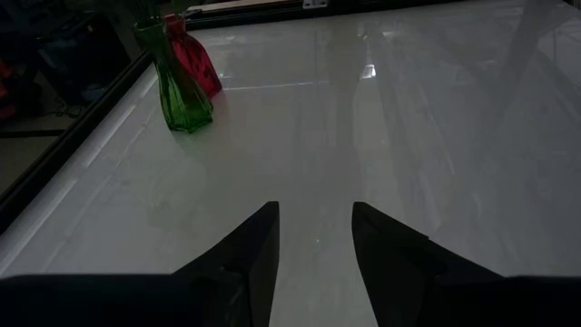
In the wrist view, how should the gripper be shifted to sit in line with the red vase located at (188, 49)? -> Left by 14.5 cm, up by 6.8 cm
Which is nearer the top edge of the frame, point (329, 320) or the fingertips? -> The fingertips
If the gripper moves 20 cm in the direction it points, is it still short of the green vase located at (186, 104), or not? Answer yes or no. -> Yes
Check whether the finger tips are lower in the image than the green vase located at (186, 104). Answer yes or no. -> Yes
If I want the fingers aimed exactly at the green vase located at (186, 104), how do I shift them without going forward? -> Left by 14.4 cm, up by 0.2 cm
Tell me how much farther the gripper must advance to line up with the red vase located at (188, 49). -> ~30.8 cm
